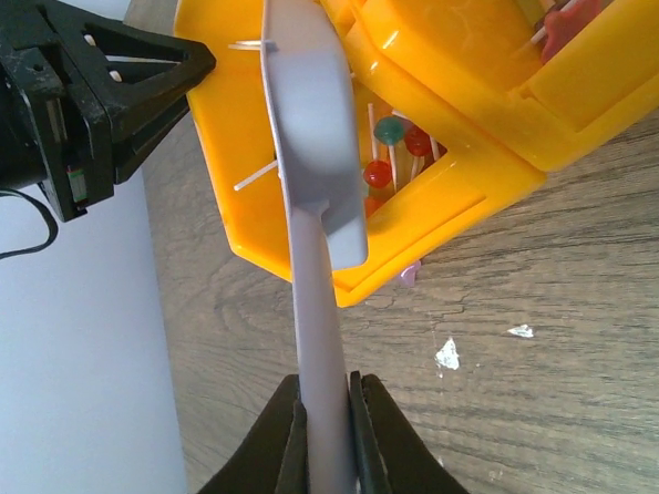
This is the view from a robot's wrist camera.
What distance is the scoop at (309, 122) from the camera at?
Around 11.8 cm
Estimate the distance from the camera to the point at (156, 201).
Around 57.0 cm
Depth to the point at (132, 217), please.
Around 66.0 cm
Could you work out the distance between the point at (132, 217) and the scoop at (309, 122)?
Around 62.0 cm
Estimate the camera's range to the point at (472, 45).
Around 12.1 cm
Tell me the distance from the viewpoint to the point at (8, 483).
Around 53.3 cm
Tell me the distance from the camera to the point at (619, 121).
Around 11.3 cm
